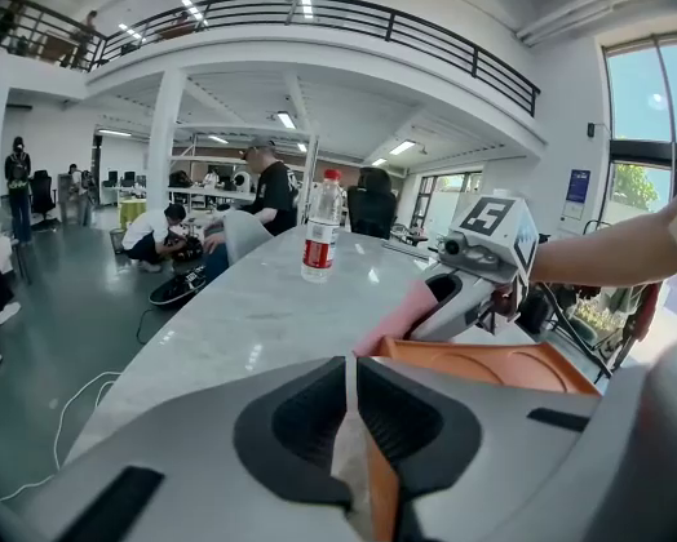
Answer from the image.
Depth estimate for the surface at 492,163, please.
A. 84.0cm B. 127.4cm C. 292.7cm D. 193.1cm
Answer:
C
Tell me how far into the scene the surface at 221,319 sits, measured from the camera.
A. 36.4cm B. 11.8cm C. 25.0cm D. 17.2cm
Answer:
C
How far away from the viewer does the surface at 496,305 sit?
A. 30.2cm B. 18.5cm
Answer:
B
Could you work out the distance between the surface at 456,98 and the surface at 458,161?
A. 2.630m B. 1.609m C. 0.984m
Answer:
A
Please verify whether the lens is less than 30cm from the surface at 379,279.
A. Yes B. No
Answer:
B
